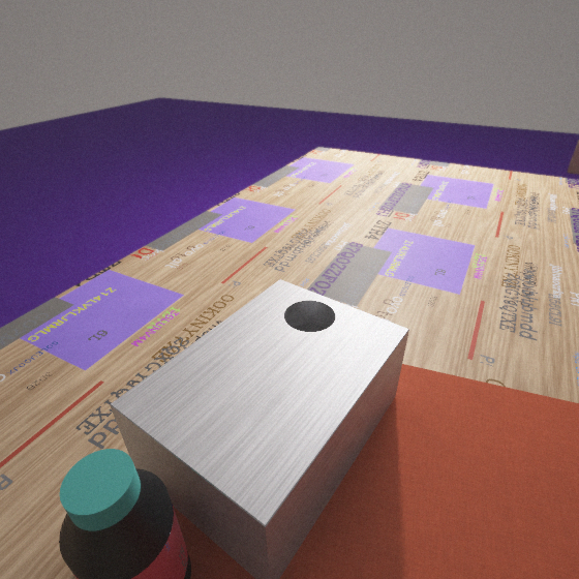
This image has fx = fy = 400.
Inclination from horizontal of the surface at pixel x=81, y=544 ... 60 deg
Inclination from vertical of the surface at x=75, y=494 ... 90 deg
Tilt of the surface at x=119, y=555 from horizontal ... 60 deg
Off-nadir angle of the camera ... 56 deg
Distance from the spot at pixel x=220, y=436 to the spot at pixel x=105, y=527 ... 7 cm
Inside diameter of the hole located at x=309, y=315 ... 4 cm
